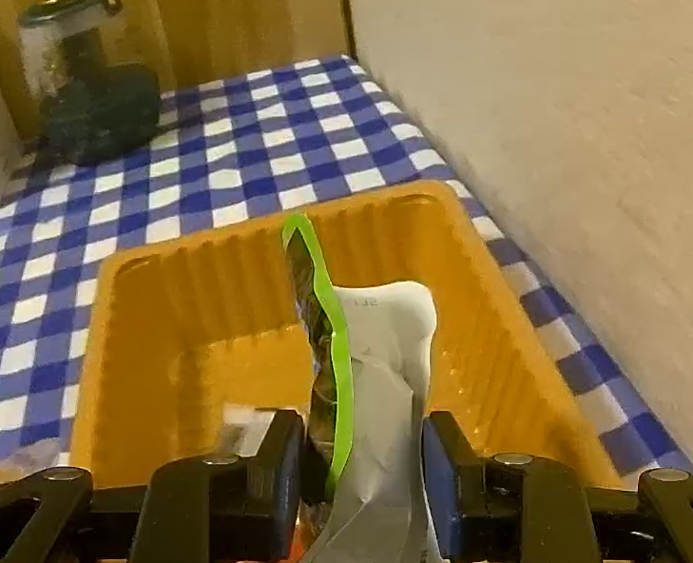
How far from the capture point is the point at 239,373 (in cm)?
41.0

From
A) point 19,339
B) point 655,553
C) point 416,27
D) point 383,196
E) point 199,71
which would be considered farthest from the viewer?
point 199,71

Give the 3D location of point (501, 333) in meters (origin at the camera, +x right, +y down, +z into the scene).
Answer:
(0.070, 0.024, 0.319)

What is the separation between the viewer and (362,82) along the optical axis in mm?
707

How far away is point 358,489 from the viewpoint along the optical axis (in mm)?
126

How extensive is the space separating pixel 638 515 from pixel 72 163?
2.229 feet

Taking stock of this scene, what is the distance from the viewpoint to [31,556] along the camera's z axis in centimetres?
6.9

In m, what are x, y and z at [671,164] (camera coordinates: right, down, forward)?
(0.136, -0.049, 0.274)

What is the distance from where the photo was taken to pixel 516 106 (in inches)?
16.37

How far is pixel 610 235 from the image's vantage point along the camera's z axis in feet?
1.134

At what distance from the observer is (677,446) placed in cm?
31.9

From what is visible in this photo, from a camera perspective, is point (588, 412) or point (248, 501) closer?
point (248, 501)

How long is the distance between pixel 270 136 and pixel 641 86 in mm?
419

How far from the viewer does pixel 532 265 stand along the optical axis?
44.9 centimetres

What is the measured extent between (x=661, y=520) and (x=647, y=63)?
0.791 feet

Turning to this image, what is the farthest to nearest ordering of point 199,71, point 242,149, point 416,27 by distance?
point 199,71, point 242,149, point 416,27

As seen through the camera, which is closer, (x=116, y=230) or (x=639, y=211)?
(x=639, y=211)

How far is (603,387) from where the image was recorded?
358 mm

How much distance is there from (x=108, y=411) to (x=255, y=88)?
492mm

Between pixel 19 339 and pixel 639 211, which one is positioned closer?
pixel 639 211

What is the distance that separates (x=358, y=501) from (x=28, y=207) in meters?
0.588

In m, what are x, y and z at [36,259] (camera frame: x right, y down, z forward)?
(-0.255, -0.017, 0.548)

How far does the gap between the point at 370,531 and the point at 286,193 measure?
1.504 feet
